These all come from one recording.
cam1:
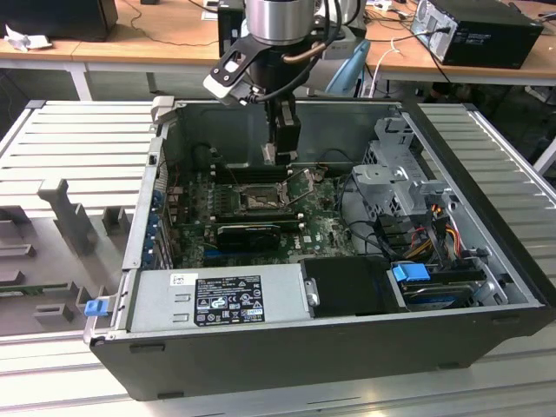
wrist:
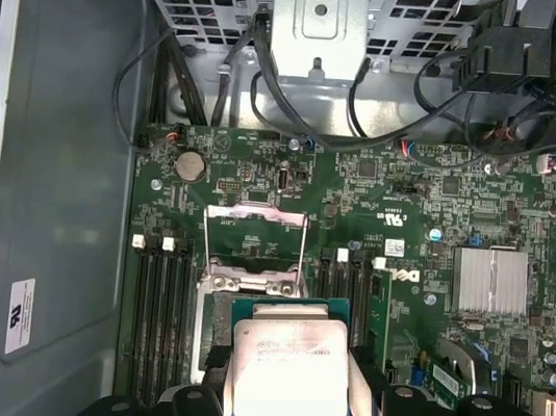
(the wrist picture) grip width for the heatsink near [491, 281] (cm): 4.7
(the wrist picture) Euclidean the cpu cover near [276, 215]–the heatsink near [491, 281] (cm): 14.8
